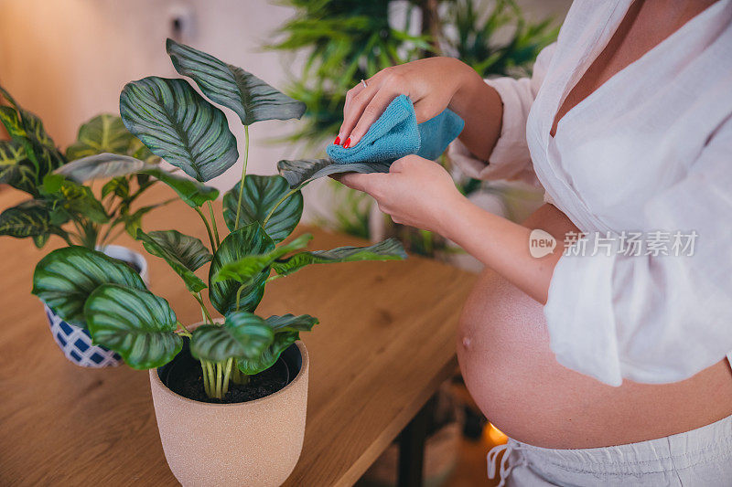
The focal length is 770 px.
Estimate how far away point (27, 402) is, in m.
0.938
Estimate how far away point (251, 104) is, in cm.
81.4
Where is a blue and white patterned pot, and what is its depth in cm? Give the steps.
Location: (81, 336)
Edge pixels: (70, 361), (132, 250)
Size in the image = sqrt((132 - 70)**2 + (361 - 250)**2) = 127 px
Actual size ~ 15.7 cm
Depth = focal length * actual size / size in the image = 770 * 15.7 / 127 = 95.2 cm
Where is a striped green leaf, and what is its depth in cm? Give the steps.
Location: (233, 87)
Edge pixels: (166, 47), (297, 118)
Size in the image = sqrt((297 - 166)**2 + (118 - 47)**2) = 149 px
Actual size ~ 15.7 cm
Depth = focal length * actual size / size in the image = 770 * 15.7 / 149 = 81.1 cm
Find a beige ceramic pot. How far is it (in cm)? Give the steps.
Location: (234, 432)
Edge pixels: (163, 449), (304, 418)
Size in the image = sqrt((304 - 163)**2 + (449 - 418)**2) = 144 px
Actual size ~ 14.1 cm
Depth = focal length * actual size / size in the image = 770 * 14.1 / 144 = 75.4 cm
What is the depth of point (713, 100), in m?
0.729
